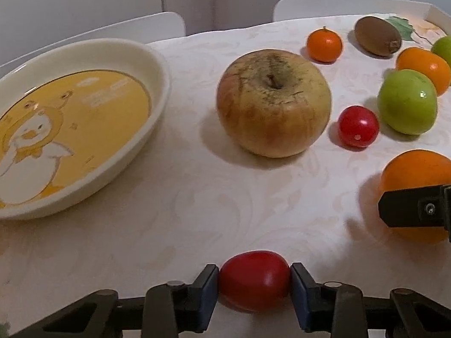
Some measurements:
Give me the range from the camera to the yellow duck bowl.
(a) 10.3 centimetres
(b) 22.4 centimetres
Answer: (b) 22.4 centimetres
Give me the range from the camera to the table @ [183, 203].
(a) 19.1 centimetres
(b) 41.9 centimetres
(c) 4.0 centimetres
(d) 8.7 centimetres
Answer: (a) 19.1 centimetres
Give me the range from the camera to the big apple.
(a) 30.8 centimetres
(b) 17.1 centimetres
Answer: (b) 17.1 centimetres
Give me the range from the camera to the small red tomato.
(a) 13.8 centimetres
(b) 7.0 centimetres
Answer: (a) 13.8 centimetres
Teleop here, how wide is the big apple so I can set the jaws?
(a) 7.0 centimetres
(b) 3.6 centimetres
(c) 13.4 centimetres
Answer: (a) 7.0 centimetres
